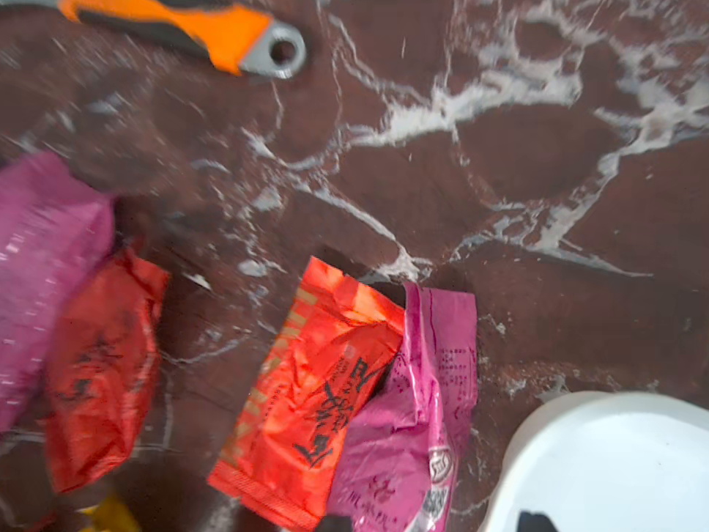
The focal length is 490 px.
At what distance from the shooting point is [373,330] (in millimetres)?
227

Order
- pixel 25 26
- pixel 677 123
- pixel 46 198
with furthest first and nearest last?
pixel 25 26 → pixel 46 198 → pixel 677 123

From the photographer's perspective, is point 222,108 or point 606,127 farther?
point 222,108

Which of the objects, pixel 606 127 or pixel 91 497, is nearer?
pixel 606 127

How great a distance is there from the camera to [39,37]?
27.4 cm

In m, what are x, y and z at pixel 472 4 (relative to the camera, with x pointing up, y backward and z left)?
(0.118, -0.232, -0.058)

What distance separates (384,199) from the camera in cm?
23.7

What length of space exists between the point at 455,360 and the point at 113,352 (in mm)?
143

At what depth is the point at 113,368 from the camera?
0.723 ft

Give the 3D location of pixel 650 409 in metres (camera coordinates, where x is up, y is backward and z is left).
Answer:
(-0.044, -0.150, -0.098)

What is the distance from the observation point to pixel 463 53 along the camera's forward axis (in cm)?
23.2

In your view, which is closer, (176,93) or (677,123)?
(677,123)

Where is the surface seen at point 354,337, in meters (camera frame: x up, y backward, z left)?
(-0.030, -0.228, -0.002)

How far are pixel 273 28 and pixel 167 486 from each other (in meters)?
0.208

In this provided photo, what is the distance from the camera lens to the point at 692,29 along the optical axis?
0.211 metres

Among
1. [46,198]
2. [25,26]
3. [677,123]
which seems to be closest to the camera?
[677,123]

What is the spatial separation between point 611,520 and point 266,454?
6.21 inches

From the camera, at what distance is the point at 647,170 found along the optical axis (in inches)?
8.38

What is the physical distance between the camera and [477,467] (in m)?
0.224

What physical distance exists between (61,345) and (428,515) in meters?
0.166

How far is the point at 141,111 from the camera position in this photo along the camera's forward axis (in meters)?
0.262

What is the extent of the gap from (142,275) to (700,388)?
24.9 centimetres

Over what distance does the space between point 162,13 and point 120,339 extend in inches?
5.52
